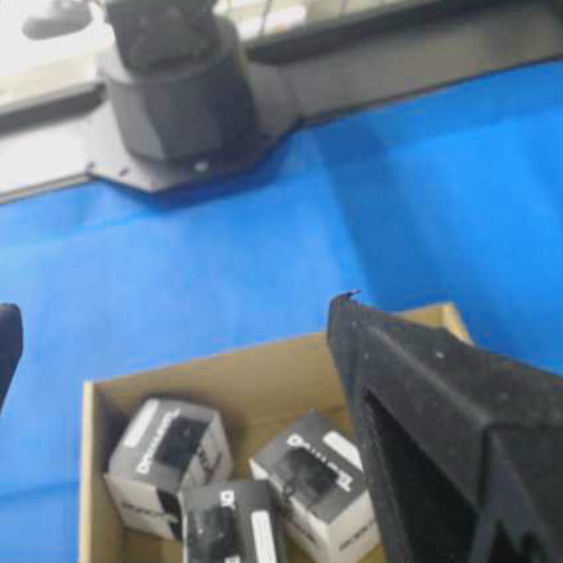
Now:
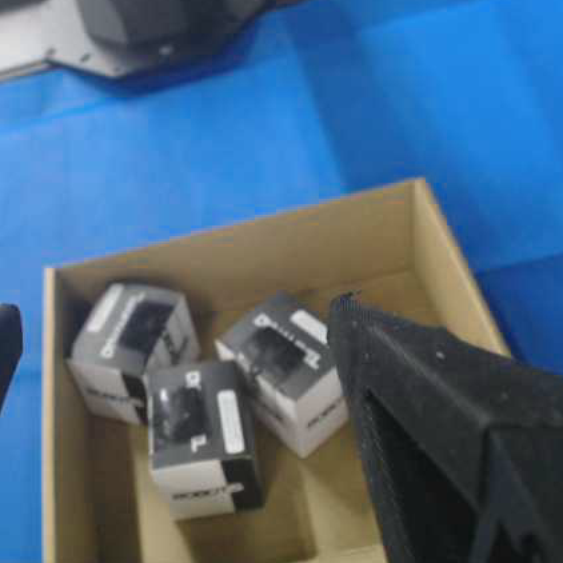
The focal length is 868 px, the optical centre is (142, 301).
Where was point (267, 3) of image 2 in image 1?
[299, 122]
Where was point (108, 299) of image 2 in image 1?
[144, 414]
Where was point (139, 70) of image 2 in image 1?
[175, 184]
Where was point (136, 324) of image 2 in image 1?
[172, 440]
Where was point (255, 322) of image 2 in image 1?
[288, 442]
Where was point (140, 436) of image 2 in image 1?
[174, 554]
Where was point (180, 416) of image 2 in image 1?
[215, 536]
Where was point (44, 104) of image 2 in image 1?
[83, 215]
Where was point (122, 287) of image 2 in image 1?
[157, 403]
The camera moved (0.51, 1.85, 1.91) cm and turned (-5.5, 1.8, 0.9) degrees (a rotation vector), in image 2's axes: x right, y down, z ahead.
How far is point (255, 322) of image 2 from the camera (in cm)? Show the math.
In image 1: (288, 442)
Lens distortion: small
With the camera's turn undone = (288, 442) rotated by (5.5, -1.8, -0.9) degrees = (260, 355)
Disparity in y = 355 - 322 = 33 px
Pixels from centre = 355 - 301 = 54 px
Depth = (focal length · move down - pixels from centre · move ahead) / disparity = (868 · 1.85 - 54 · 1.91) / 33 = (1605.8 - 103.14) / 33 = 1502.66 / 33 = 45.5 cm
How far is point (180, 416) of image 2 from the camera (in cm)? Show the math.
In image 1: (215, 536)
Lens distortion: small
With the camera's turn undone = (215, 536) rotated by (5.5, -1.8, -0.9) degrees = (189, 447)
Disparity in y = 447 - 416 = 31 px
Pixels from centre = 447 - 301 = 146 px
Depth = (focal length · move down - pixels from centre · move ahead) / disparity = (868 · 1.85 - 146 · 1.91) / 31 = (1605.8 - 278.86) / 31 = 1326.94 / 31 = 42.8 cm
